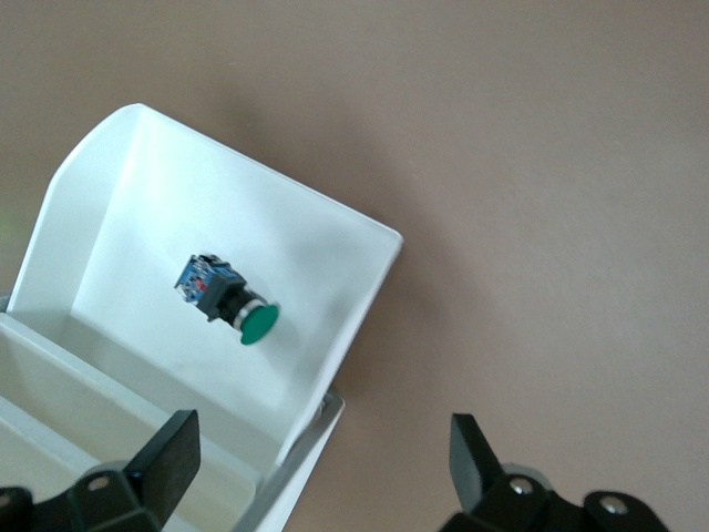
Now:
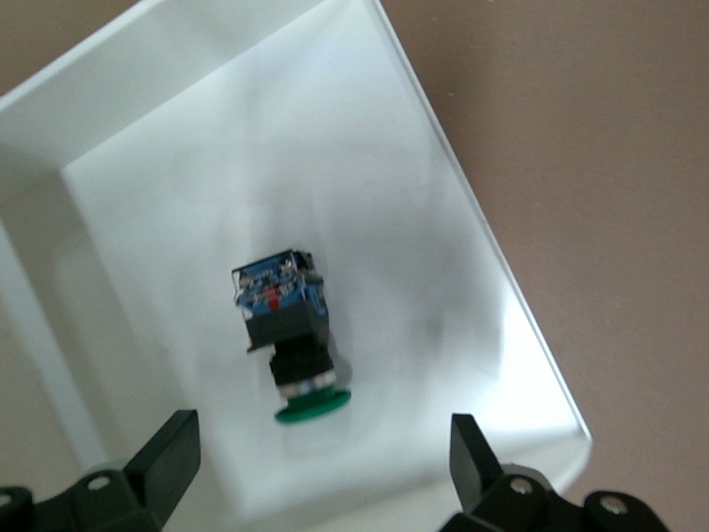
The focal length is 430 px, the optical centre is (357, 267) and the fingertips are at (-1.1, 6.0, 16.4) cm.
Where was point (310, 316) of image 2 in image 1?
[223, 279]
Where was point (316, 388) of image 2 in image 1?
[250, 309]
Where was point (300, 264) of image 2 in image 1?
[205, 259]
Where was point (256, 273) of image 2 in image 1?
[185, 279]
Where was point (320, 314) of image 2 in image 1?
[231, 276]
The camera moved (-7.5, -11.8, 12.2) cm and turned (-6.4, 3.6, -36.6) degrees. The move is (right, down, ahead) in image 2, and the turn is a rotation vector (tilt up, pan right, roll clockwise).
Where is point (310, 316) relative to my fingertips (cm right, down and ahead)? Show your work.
Same point in image 1: (223, 279)
Lens distortion: small
Without the rotation = (223, 279) rotated by (6.4, -3.6, 36.6) degrees = (228, 140)
Shift in y = 140 - 316 = -176 px
Pixels from centre = 140 - 267 = -127 px
Depth = (focal length * move down - pixels from centre * move ahead) / shift = (430 * (-11.8) - (-127) * 12.2) / (-176) = (-5074 - (-1549.4)) / (-176) = -3524.6 / (-176) = 20.0 cm
Right of the camera = (x - centre x) * depth / focal length = (310 - 357) * 20.0 / 430 = -2.2 cm
Down from the camera = (y - centre y) * depth / focal length = (316 - 267) * 20.0 / 430 = 2.3 cm
Offset = (right, down, depth) - fingertips = (-2.2, 2.3, 20.0) - (-1.1, 6.0, 16.4) = (-1.1, -3.7, 3.6) cm
Would closing now pinch that exact spot? no
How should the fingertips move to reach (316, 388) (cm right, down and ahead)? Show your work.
Same point in image 1: (250, 309)
Lens distortion: small
Without the rotation = (250, 309) rotated by (6.4, -3.6, 36.6) degrees = (233, 182)
Shift in y = 182 - 388 = -206 px
Pixels from centre = 182 - 267 = -85 px
Depth = (focal length * move down - pixels from centre * move ahead) / shift = (430 * (-11.8) - (-85) * 12.2) / (-206) = (-5074 - (-1037)) / (-206) = -4037 / (-206) = 19.6 cm
Right of the camera = (x - centre x) * depth / focal length = (316 - 357) * 19.6 / 430 = -1.9 cm
Down from the camera = (y - centre y) * depth / focal length = (388 - 267) * 19.6 / 430 = 5.5 cm
Offset = (right, down, depth) - fingertips = (-1.9, 5.5, 19.6) - (-1.1, 6.0, 16.4) = (-0.8, -0.5, 3.2) cm
Would closing now pinch that exact spot? no
